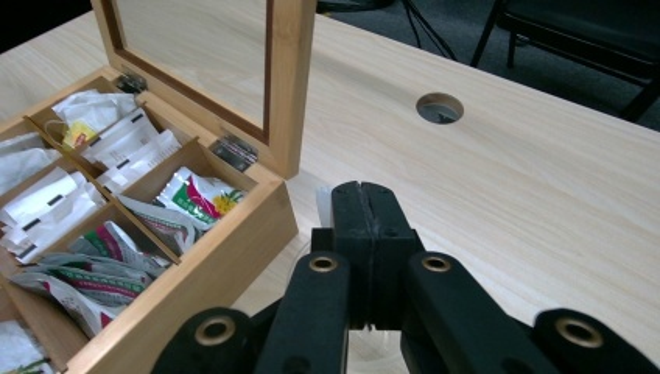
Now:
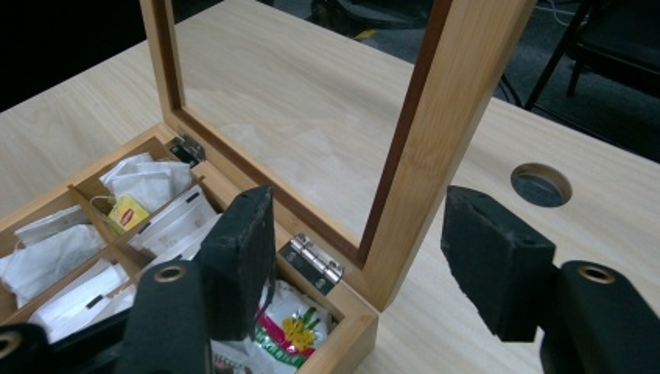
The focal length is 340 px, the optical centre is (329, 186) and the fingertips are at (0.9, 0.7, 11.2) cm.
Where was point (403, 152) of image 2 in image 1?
[273, 30]
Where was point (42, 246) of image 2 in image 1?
[4, 161]
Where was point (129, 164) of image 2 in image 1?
[79, 97]
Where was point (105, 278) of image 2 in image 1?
[63, 183]
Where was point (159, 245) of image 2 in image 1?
[110, 158]
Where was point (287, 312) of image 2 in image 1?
[217, 192]
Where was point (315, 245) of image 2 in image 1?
[237, 140]
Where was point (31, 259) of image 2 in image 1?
out of view
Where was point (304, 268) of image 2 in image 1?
[229, 158]
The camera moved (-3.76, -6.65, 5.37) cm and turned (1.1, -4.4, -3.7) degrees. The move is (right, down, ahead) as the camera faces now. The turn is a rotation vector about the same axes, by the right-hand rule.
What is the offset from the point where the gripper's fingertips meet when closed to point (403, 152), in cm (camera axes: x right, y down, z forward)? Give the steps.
Match in image 1: (273, 30)
Lens distortion: small
Without the rotation = (273, 30) rotated by (-1.1, 4.4, 3.7) degrees = (310, 37)
Parallax in y = 37 - 152 = -115 px
Pixels from centre = 37 - 186 = -149 px
Depth = (focal length × move down - pixels from centre × move ahead) / parallax = (340 × (-6.65) - (-149) × 5.37) / (-115) = (-2261 - (-800.13)) / (-115) = -1460.87 / (-115) = 12.7 cm
Right of the camera = (x - centre x) × depth / focal length = (403 - 329) × 12.7 / 340 = 2.8 cm
Down from the camera = (y - centre y) × depth / focal length = (152 - 186) × 12.7 / 340 = -1.3 cm
Offset = (right, down, depth) - fingertips = (2.8, -1.3, 12.7) - (0.9, 0.7, 11.2) = (1.9, -2.0, 1.5) cm
Would closing now pinch that exact spot? no
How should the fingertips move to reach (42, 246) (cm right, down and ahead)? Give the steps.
Match in image 1: (4, 161)
Lens distortion: small
Without the rotation = (4, 161) rotated by (-1.1, 4.4, 3.7) degrees = (53, 150)
Parallax in y = 150 - 246 = -96 px
Pixels from centre = 150 - 186 = -36 px
Depth = (focal length × move down - pixels from centre × move ahead) / parallax = (340 × (-6.65) - (-36) × 5.37) / (-96) = (-2261 - (-193.32)) / (-96) = -2067.68 / (-96) = 21.5 cm
Right of the camera ≈ -18.3 cm
Down from the camera ≈ 3.9 cm
Offset = (right, down, depth) - fingertips = (-18.3, 3.9, 21.5) - (0.9, 0.7, 11.2) = (-19.2, 3.2, 10.3) cm
Would closing now pinch that exact spot? no
